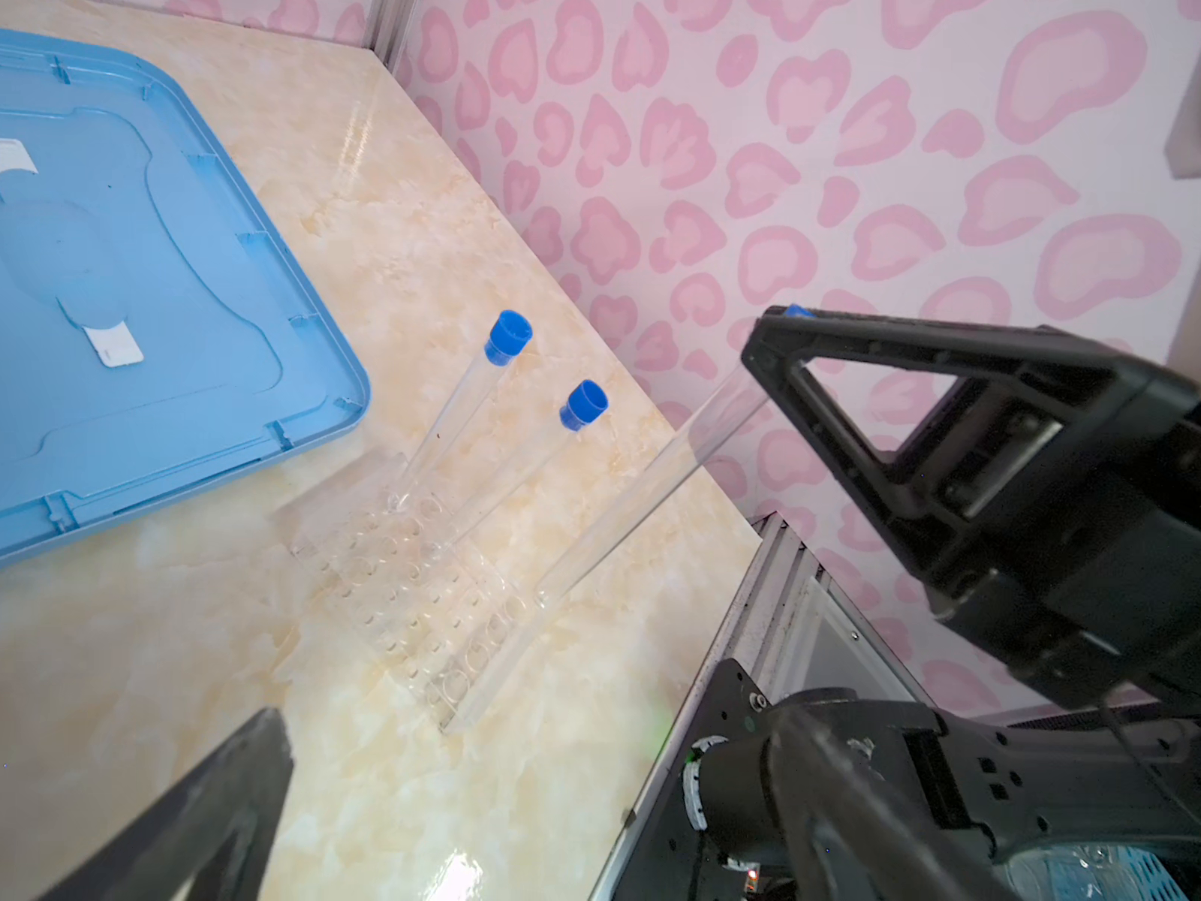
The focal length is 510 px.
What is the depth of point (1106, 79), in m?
0.340
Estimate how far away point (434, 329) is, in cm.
43.1
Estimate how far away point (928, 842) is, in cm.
6.3
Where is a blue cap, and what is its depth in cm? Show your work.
Pixel: (511, 332)
Endpoints: (494, 364), (522, 315)
Apparent size = √((522 − 494)² + (364 − 315)²) = 56 px
Real size ≈ 2.3 cm
Depth = focal length × real size ÷ apparent size = 510 × 2.3 ÷ 56 = 20.9 cm
